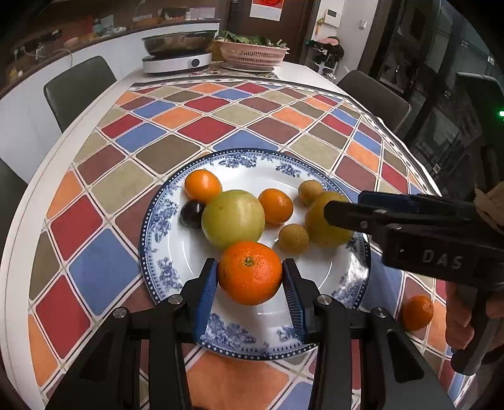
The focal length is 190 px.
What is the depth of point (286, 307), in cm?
14.1
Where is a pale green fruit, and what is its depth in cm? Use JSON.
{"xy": [232, 218], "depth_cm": 13.5}
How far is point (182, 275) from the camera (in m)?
0.142
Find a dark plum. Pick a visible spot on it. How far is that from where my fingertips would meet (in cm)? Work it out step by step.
Where the fingertips would meet: at (249, 265), depth ≈ 13.1 cm
Dark plum: at (191, 213), depth ≈ 16.0 cm
Forward = object depth − fingertip depth = 16.0 − 13.1 = 2.9 cm
Right of the fingertips ≈ -4.9 cm
Down from the fingertips ≈ -3.5 cm
Straight-line distance = √(forward² + right² + down²) = √(2.9² + (-4.9)² + (-3.5)²) = 6.7 cm
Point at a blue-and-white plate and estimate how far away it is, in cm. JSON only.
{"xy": [157, 221], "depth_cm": 16.1}
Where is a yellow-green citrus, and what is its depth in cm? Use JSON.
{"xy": [318, 229], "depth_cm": 15.8}
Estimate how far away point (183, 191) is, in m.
0.185
